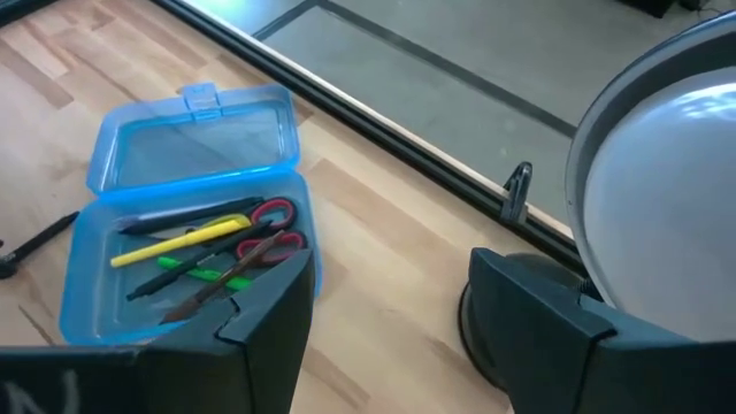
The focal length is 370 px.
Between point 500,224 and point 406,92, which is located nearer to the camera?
point 500,224

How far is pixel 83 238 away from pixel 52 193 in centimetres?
10.2

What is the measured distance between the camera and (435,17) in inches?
77.74

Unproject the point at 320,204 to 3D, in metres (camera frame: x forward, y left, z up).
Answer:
(0.407, 0.051, 0.002)

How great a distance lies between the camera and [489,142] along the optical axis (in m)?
1.55

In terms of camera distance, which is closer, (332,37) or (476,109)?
(476,109)

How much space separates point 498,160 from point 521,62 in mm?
647

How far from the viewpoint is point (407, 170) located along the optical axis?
1.420ft

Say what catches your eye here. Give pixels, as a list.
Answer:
- black desk lamp (666,173)

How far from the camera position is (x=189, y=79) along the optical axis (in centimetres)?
49.3

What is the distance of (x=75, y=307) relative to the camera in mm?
319

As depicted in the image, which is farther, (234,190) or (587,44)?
(587,44)

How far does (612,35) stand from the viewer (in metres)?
1.96

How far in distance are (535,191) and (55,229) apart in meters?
1.44

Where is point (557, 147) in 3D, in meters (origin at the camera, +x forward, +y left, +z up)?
(1.560, -0.795, 0.243)

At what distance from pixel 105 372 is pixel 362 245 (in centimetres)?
35.2

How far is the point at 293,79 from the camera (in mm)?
484

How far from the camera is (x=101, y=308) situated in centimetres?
33.6
